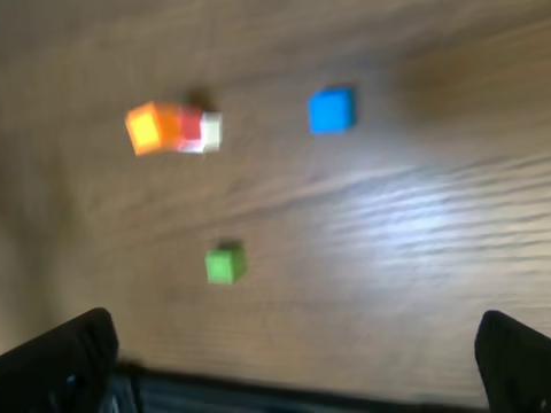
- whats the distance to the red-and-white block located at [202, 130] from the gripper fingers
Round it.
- 25cm.
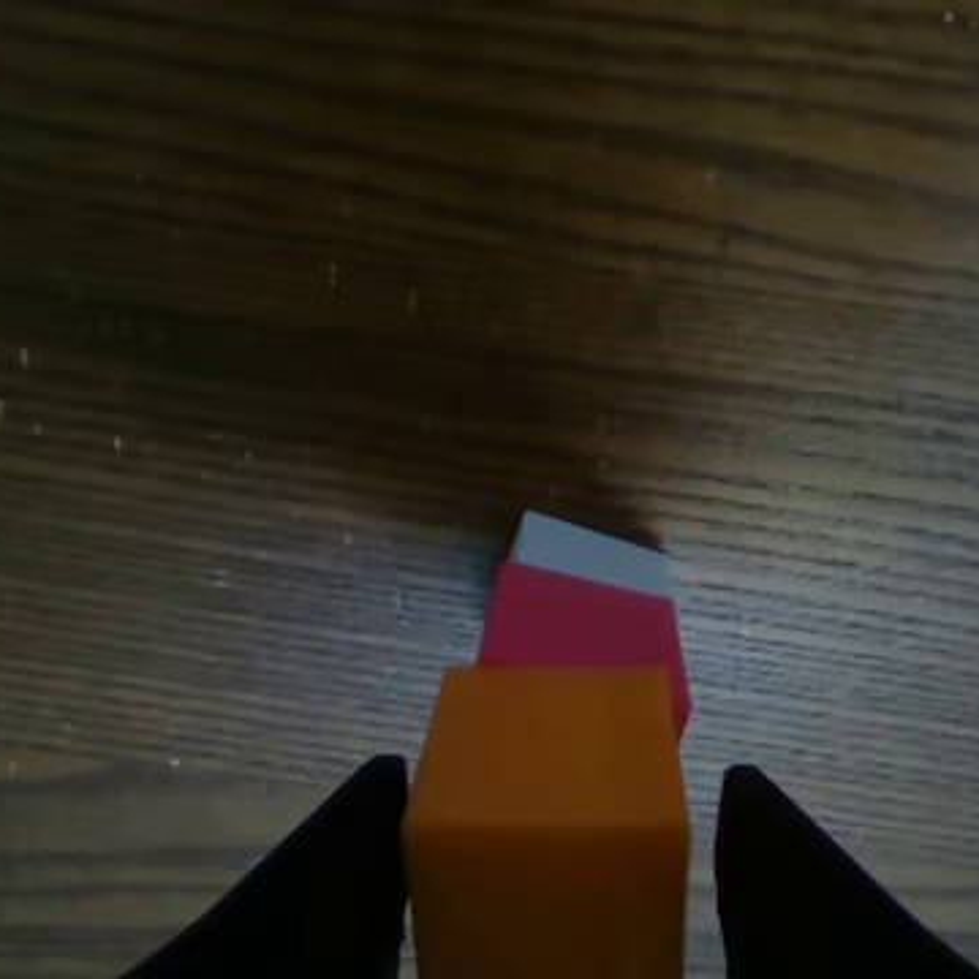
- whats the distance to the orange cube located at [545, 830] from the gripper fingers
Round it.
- 2cm.
